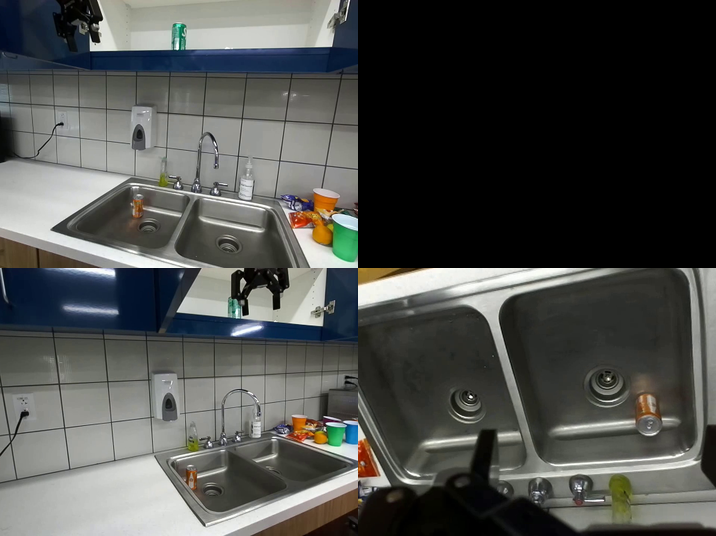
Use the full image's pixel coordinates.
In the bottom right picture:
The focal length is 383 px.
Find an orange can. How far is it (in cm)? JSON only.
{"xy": [648, 414], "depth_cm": 84.5}
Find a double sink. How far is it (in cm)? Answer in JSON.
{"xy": [507, 356], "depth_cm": 79.1}
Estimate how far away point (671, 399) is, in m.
0.862
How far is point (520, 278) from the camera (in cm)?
70.8
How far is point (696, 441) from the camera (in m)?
0.807
